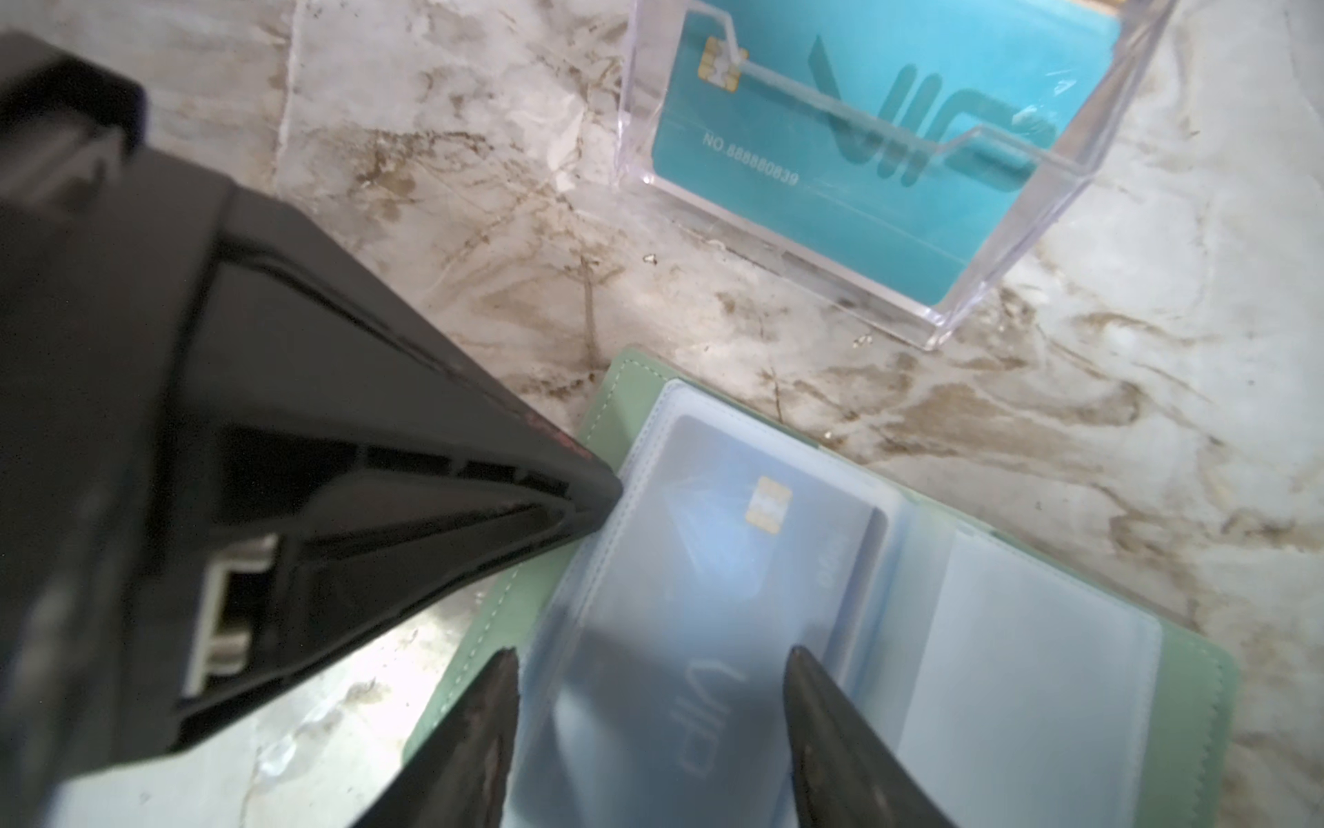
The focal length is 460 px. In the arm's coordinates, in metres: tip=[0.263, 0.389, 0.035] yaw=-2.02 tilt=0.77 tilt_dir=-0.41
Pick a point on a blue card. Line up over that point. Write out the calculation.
Blue card: pixel (716, 573)
Where the gripper would land: (648, 668)
Gap right in the picture ≈ 0.015 m
Gap up in the picture ≈ 0.019 m
Picture right, in the arm's axes = (cos(yaw), sin(yaw)) = (cos(-2.02), sin(-2.02)) = (-0.434, -0.901)
Picture up, in the arm's axes = (-sin(yaw), cos(yaw)) = (0.901, -0.434)
Move = gap right · picture right + gap up · picture up = 0.015 · (-0.434, -0.901) + 0.019 · (0.901, -0.434) = (0.011, -0.022) m
New position = tip + move = (0.263, 0.389) + (0.011, -0.022) = (0.274, 0.367) m
Distance to move = √(0.011² + (-0.022)²) = 0.025 m
Lined up to begin with (within 0.02 m)? 0.025 ≥ 0.02, so no
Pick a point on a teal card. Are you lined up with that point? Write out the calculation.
Teal card: pixel (859, 214)
Where the gripper would land: (648, 668)
Gap right in the picture ≈ 0.055 m
Gap up in the picture ≈ 0.099 m
Picture right, in the arm's axes = (cos(yaw), sin(yaw)) = (cos(-2.02), sin(-2.02)) = (-0.434, -0.901)
Picture up, in the arm's axes = (-sin(yaw), cos(yaw)) = (0.901, -0.434)
Move = gap right · picture right + gap up · picture up = 0.055 · (-0.434, -0.901) + 0.099 · (0.901, -0.434) = (0.065, -0.093) m
New position = tip + move = (0.263, 0.389) + (0.065, -0.093) = (0.328, 0.296) m
Distance to move = √(0.065² + (-0.093)²) = 0.113 m
Lined up (within 0.02 m)? 0.113 ≥ 0.02, so no
